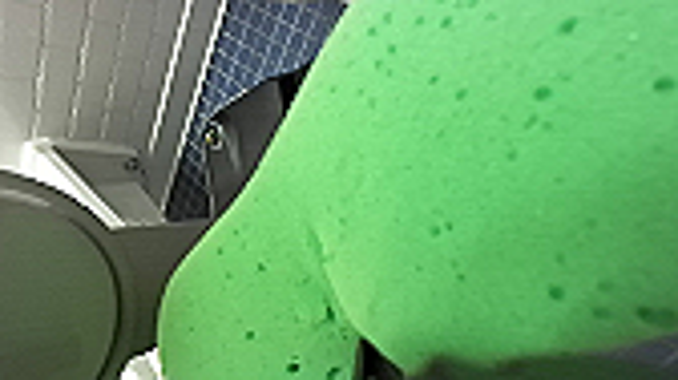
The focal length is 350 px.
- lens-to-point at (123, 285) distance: 16.4 centimeters
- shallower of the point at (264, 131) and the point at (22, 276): the point at (22, 276)
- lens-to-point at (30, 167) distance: 96.2 centimeters
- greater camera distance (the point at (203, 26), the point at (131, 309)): the point at (203, 26)
